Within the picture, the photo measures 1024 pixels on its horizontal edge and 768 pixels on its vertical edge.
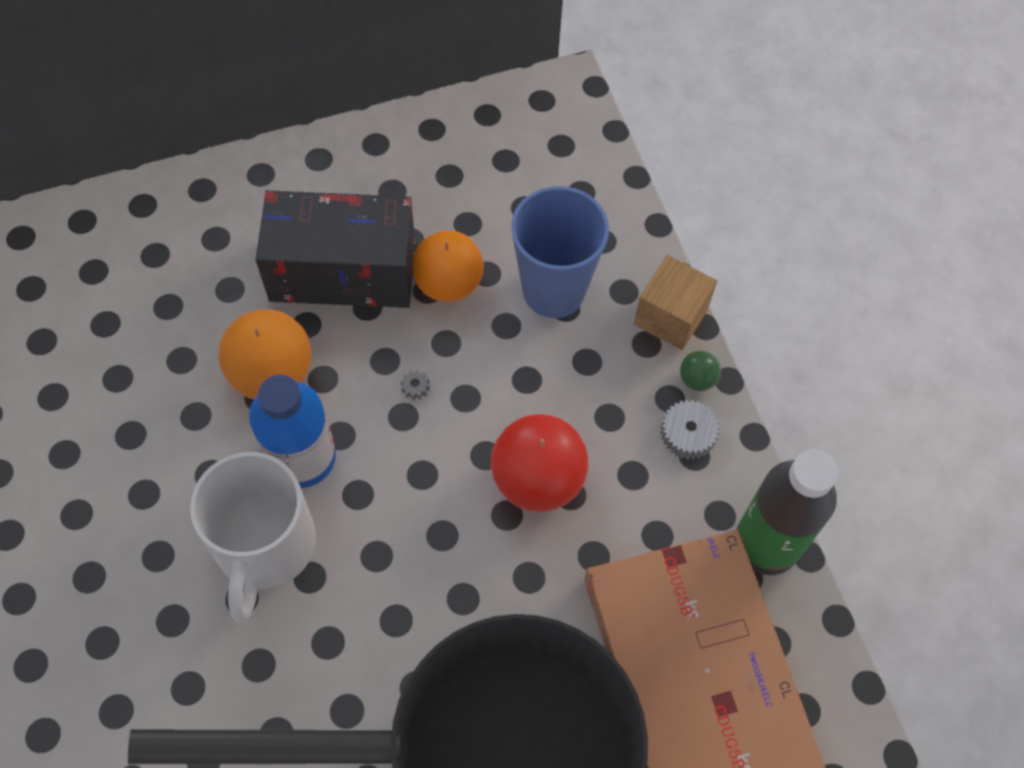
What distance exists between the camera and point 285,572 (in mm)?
938

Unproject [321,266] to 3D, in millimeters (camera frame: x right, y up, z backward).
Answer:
(-154, 95, -1003)

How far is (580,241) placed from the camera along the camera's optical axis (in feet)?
3.41

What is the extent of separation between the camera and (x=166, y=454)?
100.1 cm

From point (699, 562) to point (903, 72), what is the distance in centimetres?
156.9

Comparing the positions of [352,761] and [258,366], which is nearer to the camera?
[352,761]

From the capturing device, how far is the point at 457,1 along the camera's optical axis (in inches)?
48.01

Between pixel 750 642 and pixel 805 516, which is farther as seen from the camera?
pixel 750 642

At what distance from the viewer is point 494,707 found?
917mm

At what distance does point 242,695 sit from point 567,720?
0.793ft

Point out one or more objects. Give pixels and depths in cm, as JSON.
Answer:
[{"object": "ball", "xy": [700, 370], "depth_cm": 100.6}, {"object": "gear", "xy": [693, 421], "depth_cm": 100.6}]

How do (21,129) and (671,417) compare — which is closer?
(671,417)

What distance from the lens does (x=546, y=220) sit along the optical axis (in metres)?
1.03

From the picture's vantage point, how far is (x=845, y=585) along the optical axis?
1.82 metres

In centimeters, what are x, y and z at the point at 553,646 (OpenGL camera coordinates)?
(3.0, -19.1, -90.3)

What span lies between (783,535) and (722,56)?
1.53 m

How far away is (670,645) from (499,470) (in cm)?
18.2

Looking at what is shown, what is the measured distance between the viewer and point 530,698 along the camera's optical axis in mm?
920
